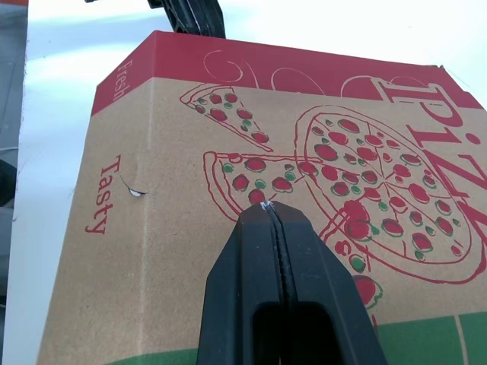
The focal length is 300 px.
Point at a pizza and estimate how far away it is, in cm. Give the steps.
Position in the image: (391, 214)
Endpoints: (310, 109), (431, 281)
Size in the image = sqrt((431 - 310)**2 + (281 - 109)**2) = 210 px
Physical size ~ 9.5 cm
Depth = focal length * physical size / size in the image = 300 * 9.5 / 210 = 13.6 cm
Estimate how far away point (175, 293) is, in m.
0.09
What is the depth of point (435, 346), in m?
0.09
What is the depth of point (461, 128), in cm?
17.9
